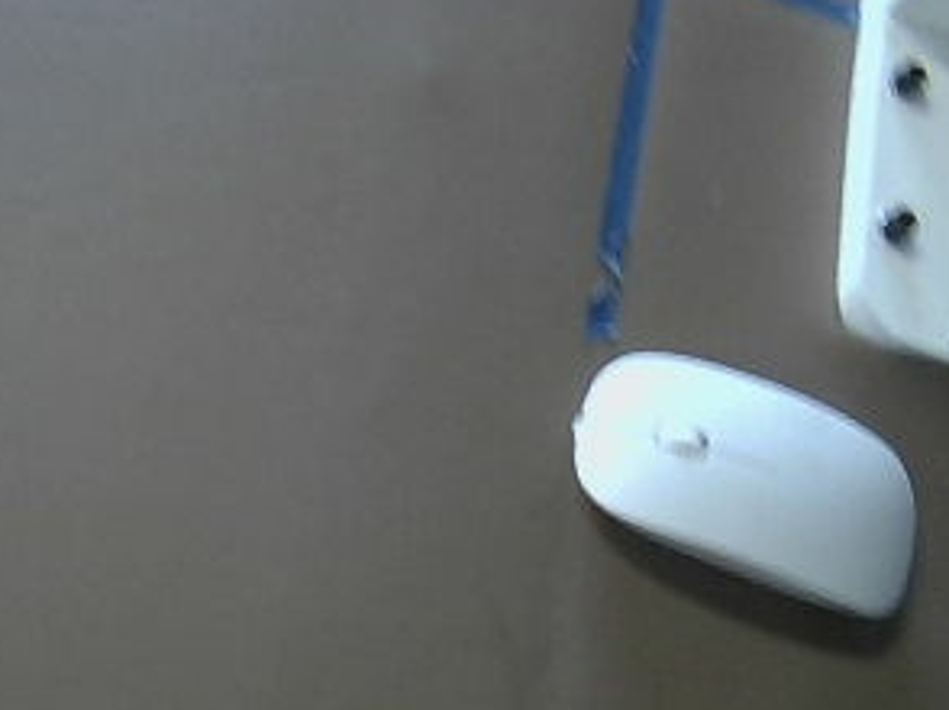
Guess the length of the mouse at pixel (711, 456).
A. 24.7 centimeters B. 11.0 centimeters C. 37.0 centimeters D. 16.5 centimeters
B

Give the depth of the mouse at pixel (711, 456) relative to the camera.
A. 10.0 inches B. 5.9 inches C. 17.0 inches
C

